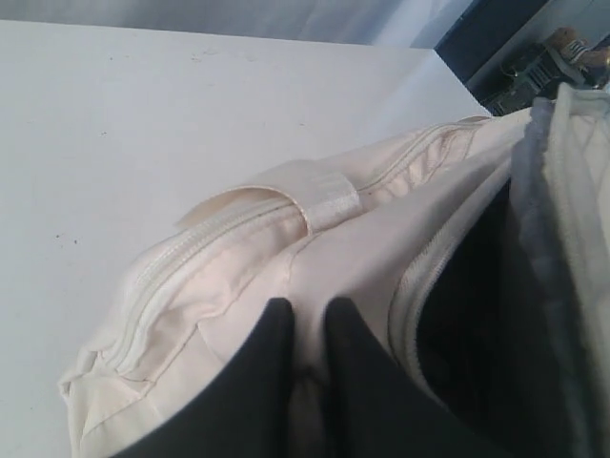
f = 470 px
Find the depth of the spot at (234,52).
495 mm
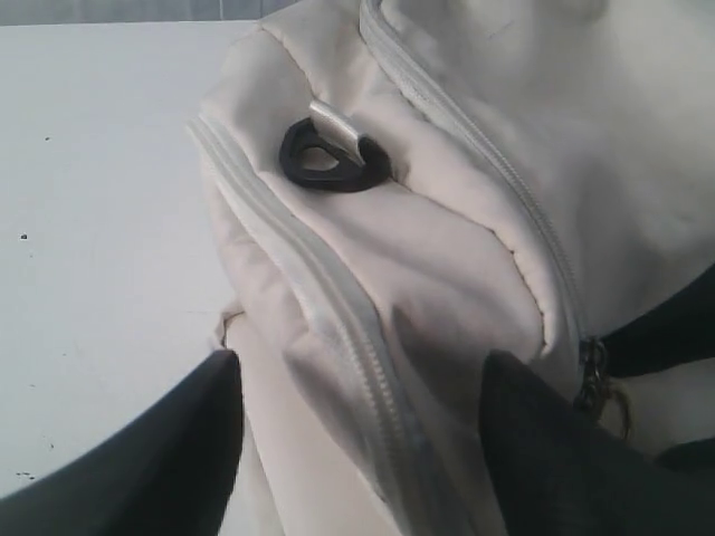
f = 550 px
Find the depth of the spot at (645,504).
65 mm
